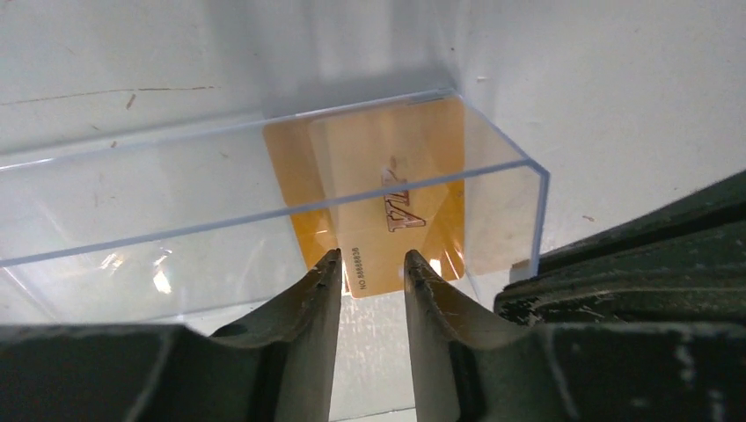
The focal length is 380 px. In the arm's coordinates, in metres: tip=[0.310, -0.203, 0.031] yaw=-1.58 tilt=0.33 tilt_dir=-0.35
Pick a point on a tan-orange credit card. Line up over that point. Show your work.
Tan-orange credit card: at (350, 153)
Where the gripper would land: (368, 241)
Error right in the picture ≈ -0.006 m
Error up in the picture ≈ 0.040 m
Picture right, in the arm's axes = (cos(yaw), sin(yaw)) = (cos(-1.58), sin(-1.58)) = (-0.009, -1.000)
Picture up, in the arm's axes = (-sin(yaw), cos(yaw)) = (1.000, -0.009)
Move = error right × picture right + error up × picture up = -0.006 × (-0.009, -1.000) + 0.040 × (1.000, -0.009) = (0.040, 0.006) m
Target = tip + move = (0.310, -0.203) + (0.040, 0.006) = (0.350, -0.197) m
Length of the move = √(0.040² + 0.006²) = 0.040 m
Lined up already (within 0.02 m)? 0.040 ≥ 0.02, so no
